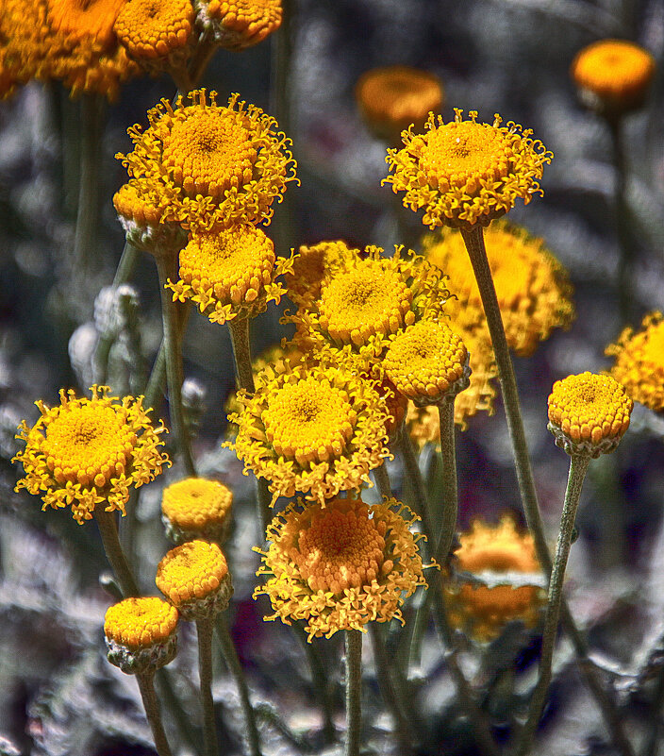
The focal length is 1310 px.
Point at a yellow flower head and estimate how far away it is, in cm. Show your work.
Pixel: (211, 161)
Endpoints: (134, 144), (294, 178)
Size in the image = sqrt((294 - 134)^2 + (178 - 144)^2) = 164 px
Physical size ≈ 1.5 cm
Distance = focal length * physical size / size in the image = 1310 * 1.5 / 164 = 12.0 cm
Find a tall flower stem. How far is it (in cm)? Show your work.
Pixel: (556, 596)
Endpoints: (524, 755), (578, 455)
Size in the image = sqrt((578 - 524)^2 + (755 - 455)^2) = 305 px
Physical size ≈ 2.9 cm
Distance = focal length * physical size / size in the image = 1310 * 2.9 / 305 = 12.5 cm
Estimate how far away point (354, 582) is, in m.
0.11
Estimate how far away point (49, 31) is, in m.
0.13
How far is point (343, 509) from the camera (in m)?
0.11
